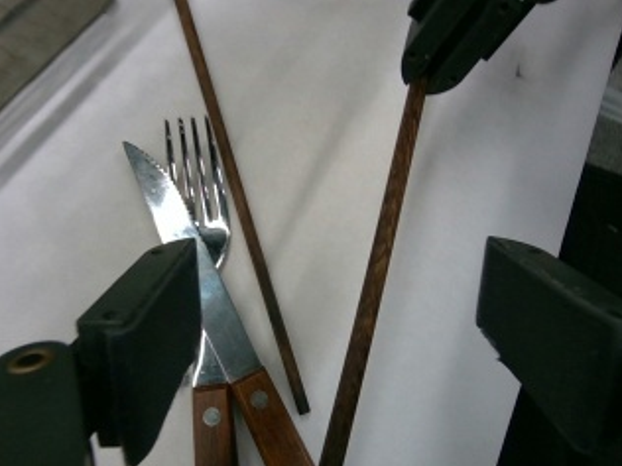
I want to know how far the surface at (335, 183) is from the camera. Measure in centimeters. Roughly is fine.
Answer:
19
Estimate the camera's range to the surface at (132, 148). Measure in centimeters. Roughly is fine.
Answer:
18
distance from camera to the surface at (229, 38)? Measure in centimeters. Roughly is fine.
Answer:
22
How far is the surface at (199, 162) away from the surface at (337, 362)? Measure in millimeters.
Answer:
103
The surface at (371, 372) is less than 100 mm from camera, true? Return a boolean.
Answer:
False
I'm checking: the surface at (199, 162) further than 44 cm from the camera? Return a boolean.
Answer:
False
